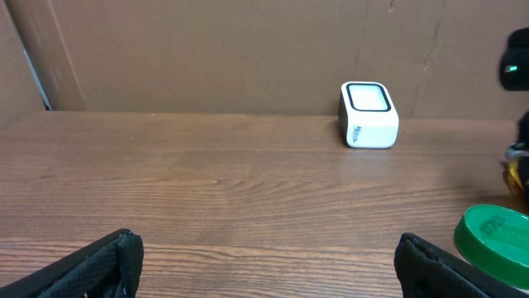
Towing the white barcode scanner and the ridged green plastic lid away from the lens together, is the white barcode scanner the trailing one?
No
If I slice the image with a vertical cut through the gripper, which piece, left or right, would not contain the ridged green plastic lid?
Left
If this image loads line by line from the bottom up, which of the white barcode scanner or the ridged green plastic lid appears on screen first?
The ridged green plastic lid
